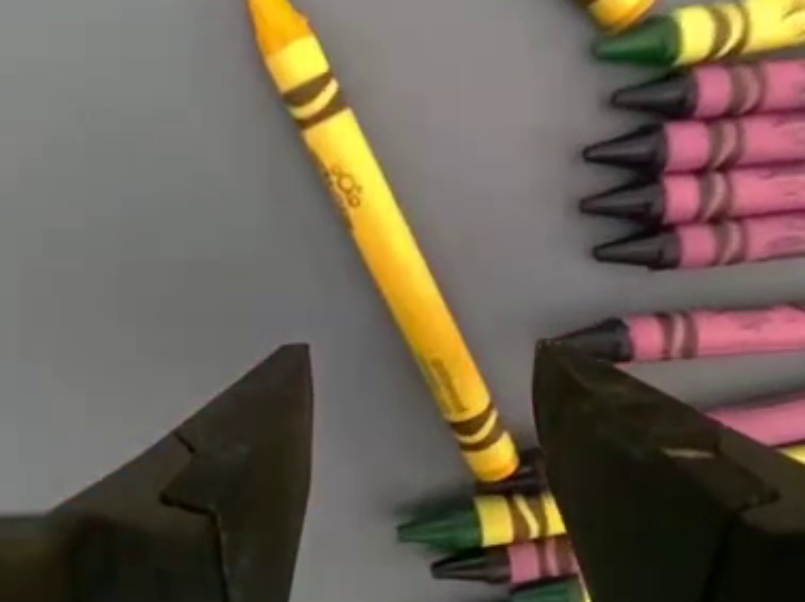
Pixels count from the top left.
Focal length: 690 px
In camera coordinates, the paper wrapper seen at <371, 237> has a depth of four inches.
